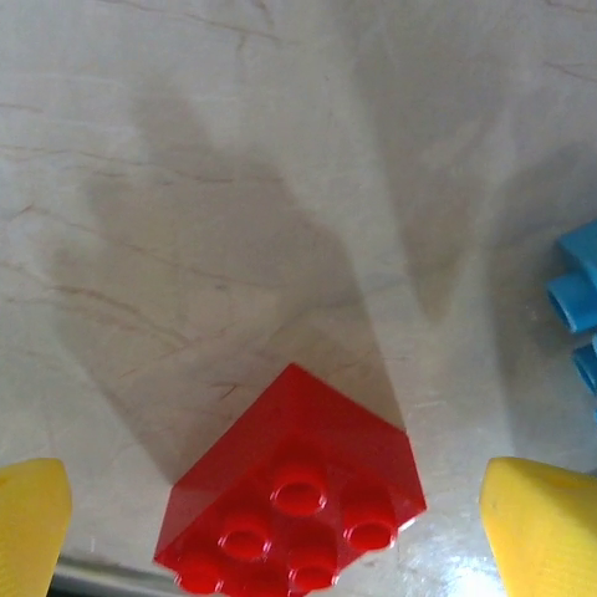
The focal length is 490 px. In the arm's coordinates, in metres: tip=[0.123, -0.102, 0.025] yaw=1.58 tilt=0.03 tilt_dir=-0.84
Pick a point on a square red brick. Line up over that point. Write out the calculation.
Square red brick: at (296, 499)
Where the gripper would land: (274, 484)
Offset right in the image ≈ 0.004 m
Offset up in the image ≈ 0.004 m
Image right, in the arm's axes = (cos(yaw), sin(yaw)) = (cos(1.58), sin(1.58)) = (-0.009, 1.000)
Image up, in the arm's axes = (-sin(yaw), cos(yaw)) = (-1.000, -0.009)
Move = offset right × image right + offset up × image up = 0.004 × (-0.009, 1.000) + 0.004 × (-1.000, -0.009) = (-0.004, 0.004) m
New position = tip + move = (0.123, -0.102) + (-0.004, 0.004) = (0.119, -0.098) m
Length of the move = √((-0.004)² + 0.004²) = 0.006 m
Lined up to begin with (within 0.02 m)? 0.006 < 0.02, so yes
